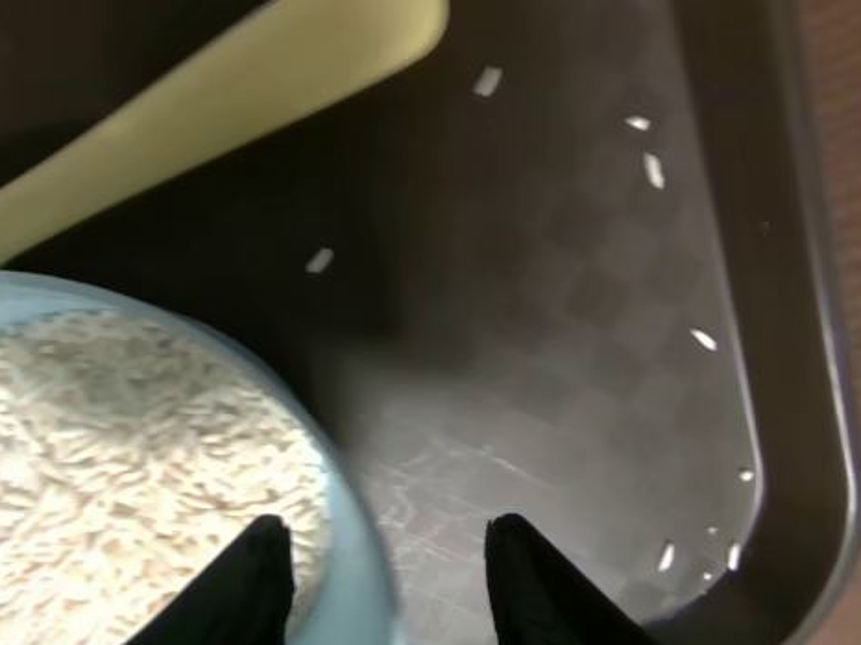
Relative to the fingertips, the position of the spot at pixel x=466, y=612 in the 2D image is lower.
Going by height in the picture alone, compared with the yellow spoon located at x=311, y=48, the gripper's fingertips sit lower.
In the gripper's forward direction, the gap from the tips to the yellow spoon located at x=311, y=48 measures 61 mm.
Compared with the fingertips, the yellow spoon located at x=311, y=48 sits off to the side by 14 mm to the left.
